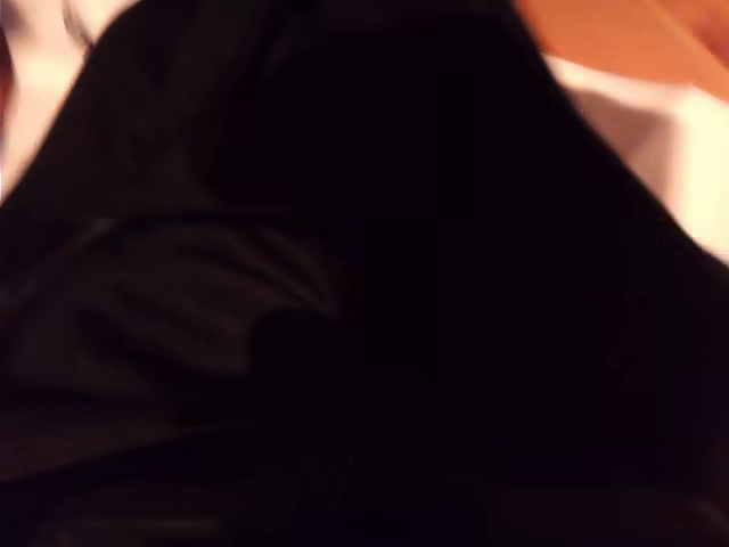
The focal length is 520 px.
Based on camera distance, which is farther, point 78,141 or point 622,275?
point 78,141

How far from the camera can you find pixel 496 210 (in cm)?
12.7

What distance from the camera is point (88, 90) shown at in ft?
0.50

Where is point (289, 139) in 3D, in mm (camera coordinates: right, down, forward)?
(-22, -37, 141)

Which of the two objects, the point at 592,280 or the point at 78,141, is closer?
the point at 592,280

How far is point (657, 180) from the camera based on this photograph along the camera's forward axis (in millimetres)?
125

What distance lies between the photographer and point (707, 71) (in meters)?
0.12

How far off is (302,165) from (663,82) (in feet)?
0.30

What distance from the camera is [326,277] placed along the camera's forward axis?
0.14 meters

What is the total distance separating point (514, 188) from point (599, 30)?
46mm

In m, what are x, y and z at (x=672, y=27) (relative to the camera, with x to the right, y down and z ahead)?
(0.073, -0.060, 0.126)

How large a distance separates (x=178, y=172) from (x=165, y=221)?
0.01 meters

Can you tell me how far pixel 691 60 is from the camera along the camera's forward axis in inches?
4.91

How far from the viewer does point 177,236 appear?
144 millimetres

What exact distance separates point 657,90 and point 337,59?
0.08m

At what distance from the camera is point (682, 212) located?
4.83 inches

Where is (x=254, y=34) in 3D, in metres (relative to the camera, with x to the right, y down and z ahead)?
(-0.032, -0.066, 0.143)

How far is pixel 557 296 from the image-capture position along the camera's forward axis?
122 mm

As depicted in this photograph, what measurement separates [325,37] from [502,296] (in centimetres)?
8.4

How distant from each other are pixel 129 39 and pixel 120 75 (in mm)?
11
